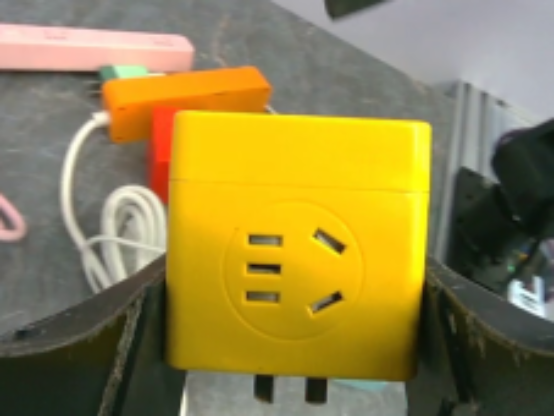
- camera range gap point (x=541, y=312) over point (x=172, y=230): 357 millimeters
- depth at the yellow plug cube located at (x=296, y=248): 100 millimeters
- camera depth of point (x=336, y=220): 100 millimeters
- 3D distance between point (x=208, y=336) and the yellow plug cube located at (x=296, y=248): 28 millimeters
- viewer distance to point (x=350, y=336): 101 millimeters
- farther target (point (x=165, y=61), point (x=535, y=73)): Point (x=535, y=73)
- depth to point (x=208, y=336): 103 millimeters
